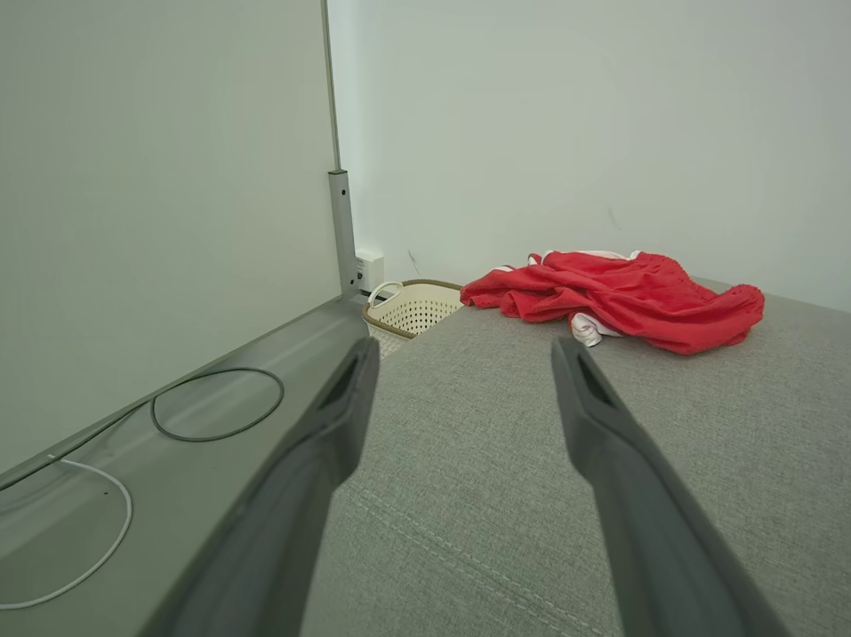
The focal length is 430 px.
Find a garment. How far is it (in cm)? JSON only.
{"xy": [621, 297], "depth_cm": 36.0}
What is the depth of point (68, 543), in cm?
55.3
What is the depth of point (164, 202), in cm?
66.3
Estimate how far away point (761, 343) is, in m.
0.367
